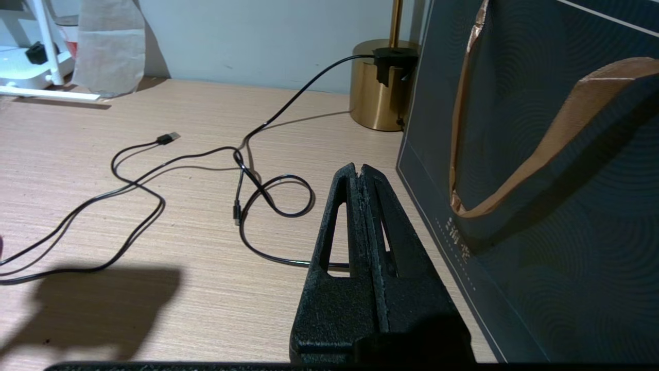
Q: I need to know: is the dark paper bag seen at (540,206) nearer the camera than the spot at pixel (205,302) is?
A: yes
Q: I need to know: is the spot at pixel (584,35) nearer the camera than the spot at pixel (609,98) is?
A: no
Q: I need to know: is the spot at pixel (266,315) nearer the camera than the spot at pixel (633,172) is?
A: no
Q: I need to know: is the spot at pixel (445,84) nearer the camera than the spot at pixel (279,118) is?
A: yes
